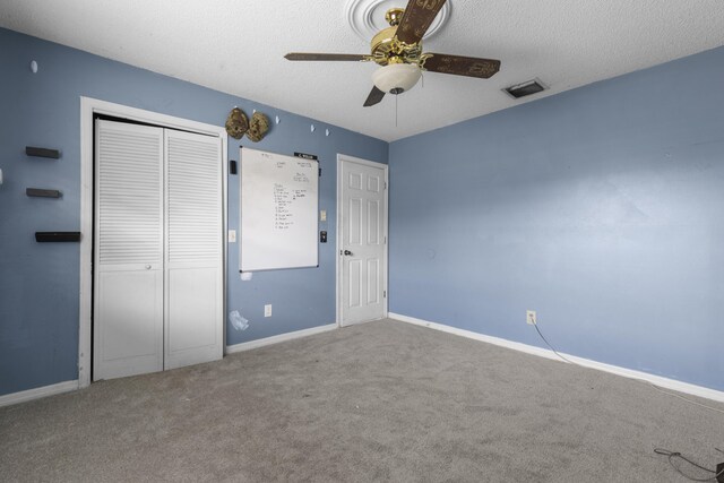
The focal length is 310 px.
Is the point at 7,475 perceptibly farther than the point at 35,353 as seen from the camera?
No

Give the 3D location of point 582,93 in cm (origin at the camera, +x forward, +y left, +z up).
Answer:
(288, -202, 136)

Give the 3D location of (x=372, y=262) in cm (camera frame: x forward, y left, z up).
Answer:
(440, -15, -30)

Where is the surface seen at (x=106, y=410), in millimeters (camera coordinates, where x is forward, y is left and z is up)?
(2057, 1673, -1105)

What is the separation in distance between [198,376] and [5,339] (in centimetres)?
124

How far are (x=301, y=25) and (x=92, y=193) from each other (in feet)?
6.52

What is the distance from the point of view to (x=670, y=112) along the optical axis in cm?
246

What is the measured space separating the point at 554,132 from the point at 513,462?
9.32ft

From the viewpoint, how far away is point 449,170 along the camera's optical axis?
3.88 m

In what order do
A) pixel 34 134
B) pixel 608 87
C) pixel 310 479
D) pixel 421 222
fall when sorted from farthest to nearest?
pixel 421 222 → pixel 608 87 → pixel 34 134 → pixel 310 479

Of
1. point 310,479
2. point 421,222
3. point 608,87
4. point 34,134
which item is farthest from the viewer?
point 421,222

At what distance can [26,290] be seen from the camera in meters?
2.17

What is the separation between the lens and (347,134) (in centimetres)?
405

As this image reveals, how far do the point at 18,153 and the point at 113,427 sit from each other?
1935 millimetres

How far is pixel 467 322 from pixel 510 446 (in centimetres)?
199

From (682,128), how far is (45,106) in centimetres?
471

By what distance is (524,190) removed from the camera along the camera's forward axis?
3.25 meters

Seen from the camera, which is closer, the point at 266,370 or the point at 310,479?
the point at 310,479

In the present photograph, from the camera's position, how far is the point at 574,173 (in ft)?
9.61

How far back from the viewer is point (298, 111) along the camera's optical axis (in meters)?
3.46

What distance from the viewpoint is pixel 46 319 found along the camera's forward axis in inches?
87.9

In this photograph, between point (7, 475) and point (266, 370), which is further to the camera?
point (266, 370)

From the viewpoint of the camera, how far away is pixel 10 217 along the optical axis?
2119mm
